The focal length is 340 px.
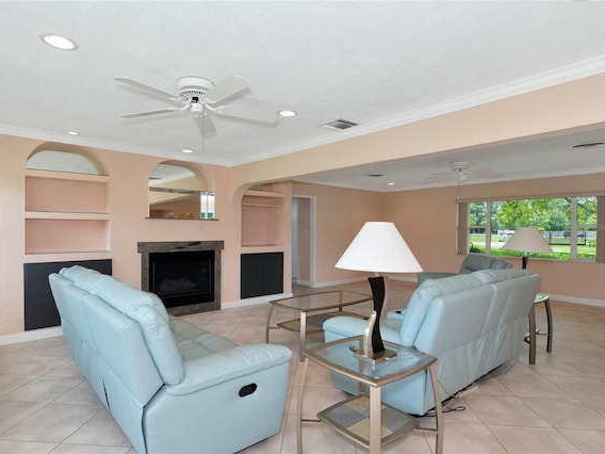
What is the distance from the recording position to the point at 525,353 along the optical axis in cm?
374

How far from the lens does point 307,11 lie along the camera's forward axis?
176cm

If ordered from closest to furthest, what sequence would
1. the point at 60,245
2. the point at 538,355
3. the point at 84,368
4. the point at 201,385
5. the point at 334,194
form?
the point at 201,385, the point at 84,368, the point at 538,355, the point at 60,245, the point at 334,194

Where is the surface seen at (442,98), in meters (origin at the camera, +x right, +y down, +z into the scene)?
(1.18, -1.08, 2.94)

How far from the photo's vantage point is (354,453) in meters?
2.03

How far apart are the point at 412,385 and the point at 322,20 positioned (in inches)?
87.1

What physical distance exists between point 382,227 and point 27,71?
107 inches

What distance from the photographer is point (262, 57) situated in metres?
2.23

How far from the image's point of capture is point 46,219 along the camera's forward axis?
414 cm

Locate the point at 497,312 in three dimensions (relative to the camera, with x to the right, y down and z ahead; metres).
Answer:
(1.53, 0.67, 2.74)

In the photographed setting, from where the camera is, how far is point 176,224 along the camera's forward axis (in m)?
5.13

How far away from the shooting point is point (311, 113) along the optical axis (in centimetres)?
332

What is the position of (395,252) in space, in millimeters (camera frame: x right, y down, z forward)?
(516, 139, 1931)

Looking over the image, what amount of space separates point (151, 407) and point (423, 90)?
284cm

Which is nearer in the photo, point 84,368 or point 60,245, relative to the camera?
point 84,368

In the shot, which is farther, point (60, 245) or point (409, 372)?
point (60, 245)

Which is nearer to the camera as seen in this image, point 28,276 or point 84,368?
point 84,368

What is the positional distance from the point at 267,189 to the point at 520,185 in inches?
198

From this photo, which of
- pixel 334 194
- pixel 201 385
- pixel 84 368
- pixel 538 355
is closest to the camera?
pixel 201 385

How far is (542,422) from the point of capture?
2.41 m

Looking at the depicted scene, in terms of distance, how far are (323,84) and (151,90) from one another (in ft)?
4.13

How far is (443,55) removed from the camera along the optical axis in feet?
7.39

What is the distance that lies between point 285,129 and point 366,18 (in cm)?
208
